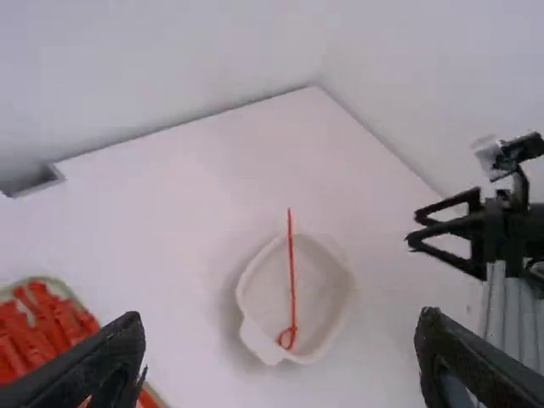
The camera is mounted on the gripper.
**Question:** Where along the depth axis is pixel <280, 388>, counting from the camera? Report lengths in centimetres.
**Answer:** 39.6 centimetres

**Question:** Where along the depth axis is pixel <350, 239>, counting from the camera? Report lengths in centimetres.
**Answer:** 62.8 centimetres

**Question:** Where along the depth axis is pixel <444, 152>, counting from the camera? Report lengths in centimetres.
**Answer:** 88.5 centimetres

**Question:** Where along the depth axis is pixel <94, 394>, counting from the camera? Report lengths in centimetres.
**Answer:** 7.7 centimetres

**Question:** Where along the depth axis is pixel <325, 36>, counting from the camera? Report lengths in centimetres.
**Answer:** 82.7 centimetres

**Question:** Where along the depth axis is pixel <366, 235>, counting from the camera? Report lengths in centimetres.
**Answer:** 65.9 centimetres

